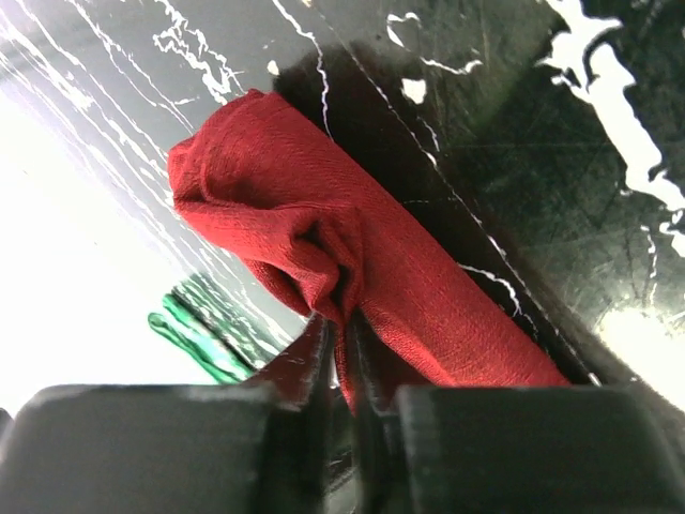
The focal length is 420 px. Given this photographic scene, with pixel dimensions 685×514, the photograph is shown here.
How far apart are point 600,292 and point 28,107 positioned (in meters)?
0.411

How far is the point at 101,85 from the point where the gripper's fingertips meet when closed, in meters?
0.177

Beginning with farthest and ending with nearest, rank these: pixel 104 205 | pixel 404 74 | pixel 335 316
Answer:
pixel 104 205 > pixel 335 316 > pixel 404 74

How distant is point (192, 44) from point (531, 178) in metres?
0.119

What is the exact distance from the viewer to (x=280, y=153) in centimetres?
11.6

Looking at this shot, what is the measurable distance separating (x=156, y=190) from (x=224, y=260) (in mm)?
61

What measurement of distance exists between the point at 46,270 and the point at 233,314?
1.361 ft

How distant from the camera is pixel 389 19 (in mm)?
92

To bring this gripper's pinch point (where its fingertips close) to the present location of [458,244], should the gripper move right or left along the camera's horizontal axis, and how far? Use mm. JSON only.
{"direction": "right", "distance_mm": 35}

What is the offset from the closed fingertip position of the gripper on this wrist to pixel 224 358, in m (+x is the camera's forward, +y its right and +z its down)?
(0.306, -0.132, 0.086)

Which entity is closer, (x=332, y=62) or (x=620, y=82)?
(x=620, y=82)

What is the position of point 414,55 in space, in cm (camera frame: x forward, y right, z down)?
(9.3, 1.5, -4.6)

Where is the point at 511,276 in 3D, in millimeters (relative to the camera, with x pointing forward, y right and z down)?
(120, 47, 4)

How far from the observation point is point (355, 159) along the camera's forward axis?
0.423ft

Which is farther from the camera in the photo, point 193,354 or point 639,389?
point 193,354

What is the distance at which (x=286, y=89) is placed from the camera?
0.418 ft

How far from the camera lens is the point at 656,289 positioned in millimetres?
94

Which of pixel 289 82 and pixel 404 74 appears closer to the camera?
pixel 404 74

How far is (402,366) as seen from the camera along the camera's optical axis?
91mm

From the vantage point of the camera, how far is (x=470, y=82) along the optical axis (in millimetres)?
89

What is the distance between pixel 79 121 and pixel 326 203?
0.242 meters

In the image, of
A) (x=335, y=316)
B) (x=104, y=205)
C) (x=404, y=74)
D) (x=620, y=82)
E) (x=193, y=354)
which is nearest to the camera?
(x=620, y=82)

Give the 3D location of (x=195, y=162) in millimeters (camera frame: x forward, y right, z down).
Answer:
(124, -45, -29)

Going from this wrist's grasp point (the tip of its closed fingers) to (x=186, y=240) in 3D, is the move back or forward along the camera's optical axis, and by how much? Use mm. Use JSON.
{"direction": "forward", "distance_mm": 149}

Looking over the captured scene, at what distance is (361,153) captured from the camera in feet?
0.412

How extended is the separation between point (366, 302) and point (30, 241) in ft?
2.143

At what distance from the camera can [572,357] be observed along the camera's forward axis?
12.6 centimetres
